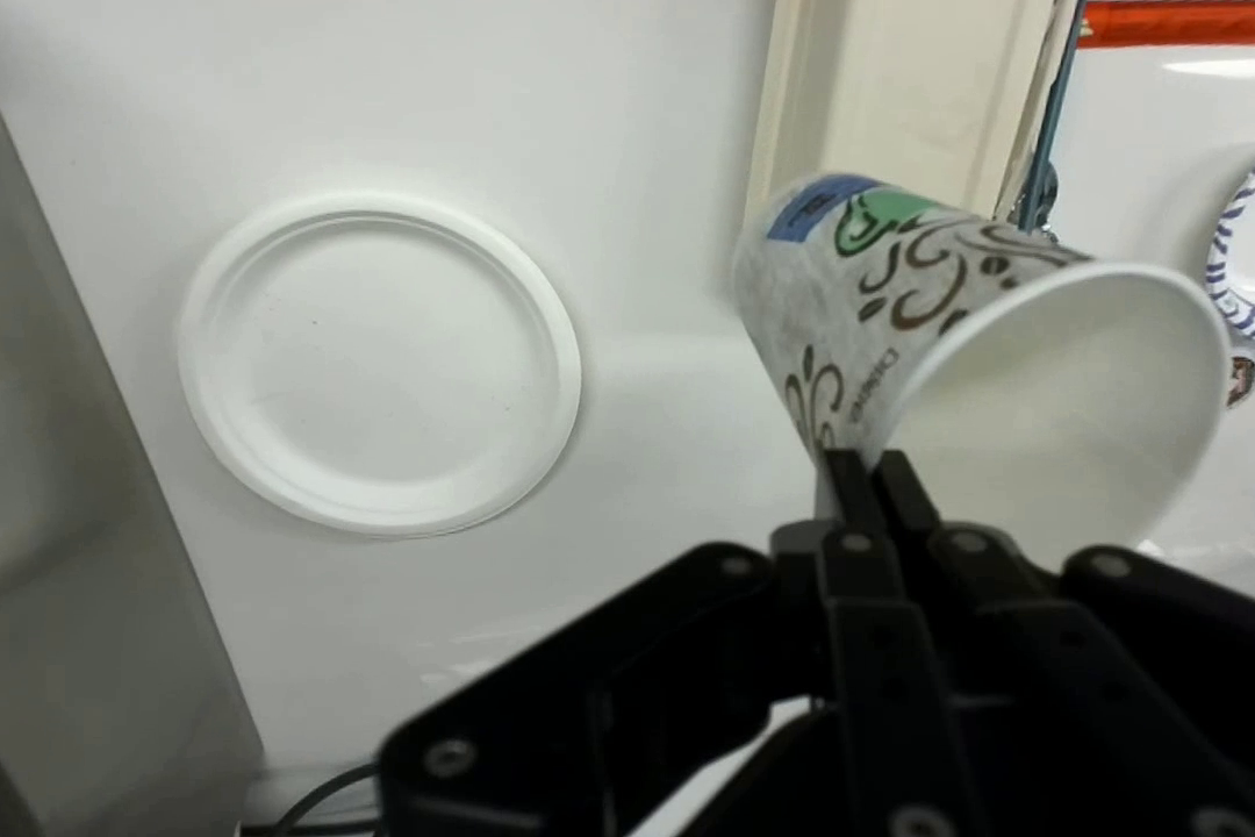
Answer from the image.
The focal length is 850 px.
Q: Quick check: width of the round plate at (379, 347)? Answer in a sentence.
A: It measures about 22.5 centimeters.
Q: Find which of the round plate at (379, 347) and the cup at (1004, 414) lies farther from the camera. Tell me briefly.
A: The round plate, by depth.
